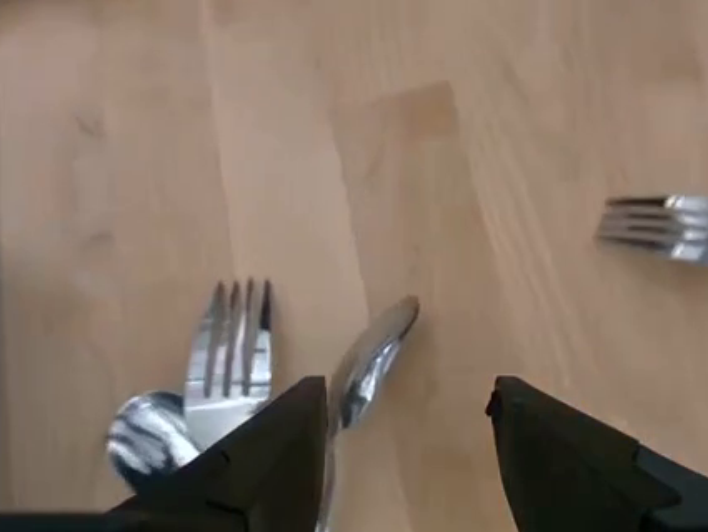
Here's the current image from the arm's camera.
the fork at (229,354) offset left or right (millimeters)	left 61
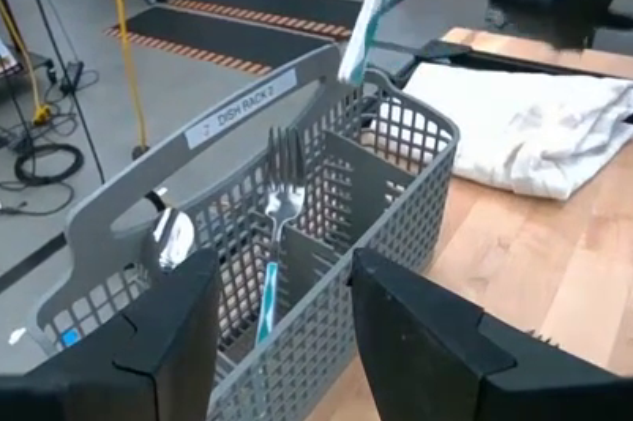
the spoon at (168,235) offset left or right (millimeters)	left 54
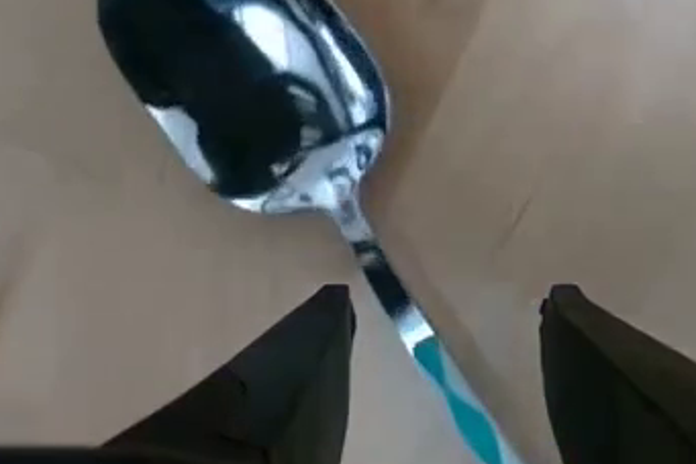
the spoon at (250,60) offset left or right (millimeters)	left 30
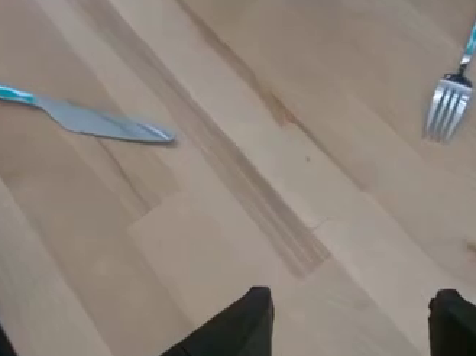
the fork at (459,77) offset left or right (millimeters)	right 98
